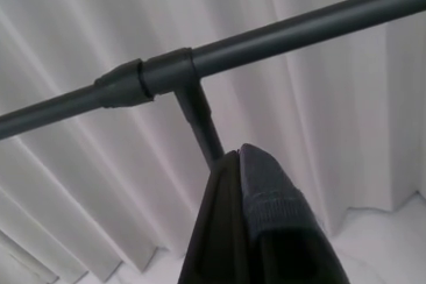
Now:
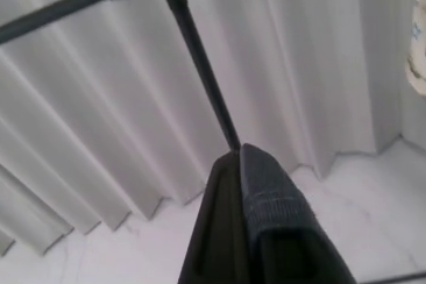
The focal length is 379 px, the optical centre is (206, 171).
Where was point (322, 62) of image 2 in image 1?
[339, 116]
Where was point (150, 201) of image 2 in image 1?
[144, 253]
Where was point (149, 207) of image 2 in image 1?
[143, 259]
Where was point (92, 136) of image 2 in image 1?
[83, 186]
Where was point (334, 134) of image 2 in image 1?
[347, 189]
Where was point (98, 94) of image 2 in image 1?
[90, 144]
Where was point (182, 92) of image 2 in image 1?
[183, 143]
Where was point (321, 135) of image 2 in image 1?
[334, 191]
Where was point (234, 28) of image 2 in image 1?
[245, 79]
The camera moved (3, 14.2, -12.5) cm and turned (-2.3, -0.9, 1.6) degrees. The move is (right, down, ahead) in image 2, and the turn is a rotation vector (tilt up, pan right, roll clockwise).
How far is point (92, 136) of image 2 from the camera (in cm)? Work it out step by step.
Match in image 1: (83, 186)
Lens distortion: small
Without the rotation = (83, 186) rotated by (2.3, 0.9, -1.6) degrees = (90, 174)
Parallax in y = 174 - 136 = 38 px
Pixels from centre = 174 - 171 = 3 px
Depth = (focal length · move down - pixels from centre · move ahead) / parallax = (379 · 14.2 - 3 · (-12.5)) / 38 = (5381.8 - (-37.5)) / 38 = 5419.3 / 38 = 142.6 cm
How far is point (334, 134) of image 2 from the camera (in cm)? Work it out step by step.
Match in image 1: (347, 189)
Lens distortion: small
Without the rotation = (347, 189) rotated by (2.3, 0.9, -1.6) degrees = (354, 170)
Parallax in y = 170 - 134 = 36 px
Pixels from centre = 170 - 171 = -1 px
Depth = (focal length · move down - pixels from centre · move ahead) / parallax = (379 · 14.2 - (-1) · (-12.5)) / 36 = (5381.8 - 12.5) / 36 = 5369.3 / 36 = 149.1 cm
